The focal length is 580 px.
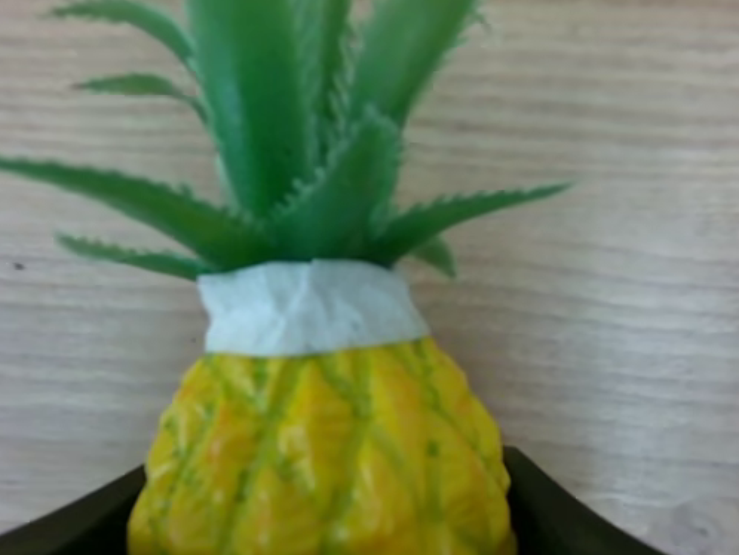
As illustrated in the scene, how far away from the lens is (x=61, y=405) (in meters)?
0.131

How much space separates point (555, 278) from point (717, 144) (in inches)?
1.84

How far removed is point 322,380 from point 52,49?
11.0 centimetres

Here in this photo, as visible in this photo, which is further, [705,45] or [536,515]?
[705,45]

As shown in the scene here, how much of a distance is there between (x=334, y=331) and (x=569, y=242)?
6.8 cm

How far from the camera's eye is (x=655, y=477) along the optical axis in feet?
0.391

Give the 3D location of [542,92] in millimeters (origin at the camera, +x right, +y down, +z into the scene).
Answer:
(38, -41, 127)

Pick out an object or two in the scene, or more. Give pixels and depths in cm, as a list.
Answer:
- yellow pineapple [324, 515]: 6.7 cm

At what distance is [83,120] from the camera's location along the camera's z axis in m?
0.135

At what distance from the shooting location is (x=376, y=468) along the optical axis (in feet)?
0.229

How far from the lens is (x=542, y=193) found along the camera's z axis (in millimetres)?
125

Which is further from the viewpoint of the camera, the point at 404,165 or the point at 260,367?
the point at 404,165

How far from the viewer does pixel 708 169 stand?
12.3 cm

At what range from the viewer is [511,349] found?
124 millimetres

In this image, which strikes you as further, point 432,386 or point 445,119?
point 445,119

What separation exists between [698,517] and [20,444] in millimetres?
152

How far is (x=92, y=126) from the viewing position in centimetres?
13.4

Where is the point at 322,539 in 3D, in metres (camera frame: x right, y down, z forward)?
(-0.005, 0.031, 0.066)
